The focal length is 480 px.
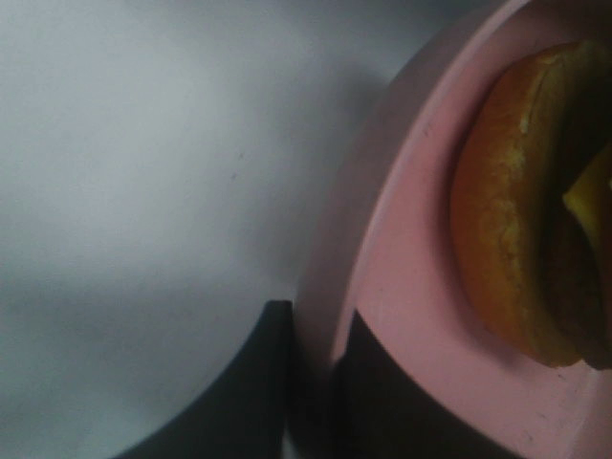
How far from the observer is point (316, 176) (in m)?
0.252

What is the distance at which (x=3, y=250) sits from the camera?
0.571 ft

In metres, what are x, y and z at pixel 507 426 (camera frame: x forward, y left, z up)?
(0.176, -0.073, -0.078)

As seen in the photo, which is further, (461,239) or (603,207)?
(461,239)

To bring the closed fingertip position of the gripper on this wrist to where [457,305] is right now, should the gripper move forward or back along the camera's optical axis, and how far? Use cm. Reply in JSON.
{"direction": "forward", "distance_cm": 3.5}

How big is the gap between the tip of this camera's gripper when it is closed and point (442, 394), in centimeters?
6.4

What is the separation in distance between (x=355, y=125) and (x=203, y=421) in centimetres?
20.9

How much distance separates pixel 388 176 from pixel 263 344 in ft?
0.131

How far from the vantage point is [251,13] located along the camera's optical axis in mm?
207

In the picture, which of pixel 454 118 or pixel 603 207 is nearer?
pixel 603 207

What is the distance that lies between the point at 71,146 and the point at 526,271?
15.9 centimetres

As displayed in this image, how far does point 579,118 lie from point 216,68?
0.138 m

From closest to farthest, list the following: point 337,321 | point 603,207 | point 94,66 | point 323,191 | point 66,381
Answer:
point 337,321 < point 603,207 < point 94,66 < point 66,381 < point 323,191

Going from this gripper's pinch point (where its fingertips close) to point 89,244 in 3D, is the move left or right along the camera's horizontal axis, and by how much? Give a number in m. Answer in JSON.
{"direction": "left", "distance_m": 0.087}

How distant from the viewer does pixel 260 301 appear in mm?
252

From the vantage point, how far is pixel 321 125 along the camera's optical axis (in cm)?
24.6

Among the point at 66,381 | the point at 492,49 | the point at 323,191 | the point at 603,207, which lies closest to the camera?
the point at 603,207

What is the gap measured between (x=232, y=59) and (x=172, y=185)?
60mm

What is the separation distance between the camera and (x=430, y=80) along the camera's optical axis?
0.316ft

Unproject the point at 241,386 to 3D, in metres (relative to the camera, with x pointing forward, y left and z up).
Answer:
(0.078, 0.011, -0.029)

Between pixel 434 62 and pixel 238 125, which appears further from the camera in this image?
pixel 238 125

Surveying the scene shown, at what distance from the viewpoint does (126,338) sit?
0.697 feet

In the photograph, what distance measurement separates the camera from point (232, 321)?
24.5 cm

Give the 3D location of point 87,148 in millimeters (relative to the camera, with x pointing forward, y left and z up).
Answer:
(181, 82, 24)

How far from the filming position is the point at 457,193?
0.468 feet

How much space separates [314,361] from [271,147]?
5.97 inches

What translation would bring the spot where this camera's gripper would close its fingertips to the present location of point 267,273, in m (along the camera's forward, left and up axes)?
(0.129, 0.021, -0.001)
